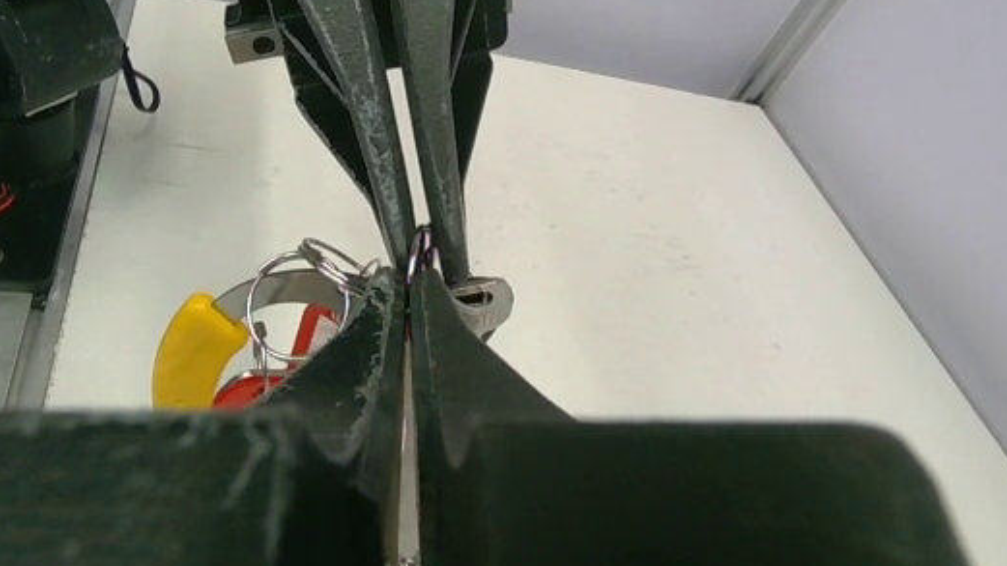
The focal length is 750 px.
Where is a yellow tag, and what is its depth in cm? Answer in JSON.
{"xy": [205, 337], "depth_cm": 17.4}
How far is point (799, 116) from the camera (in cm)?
86.8
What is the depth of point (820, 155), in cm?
83.1
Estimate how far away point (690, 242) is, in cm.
65.8
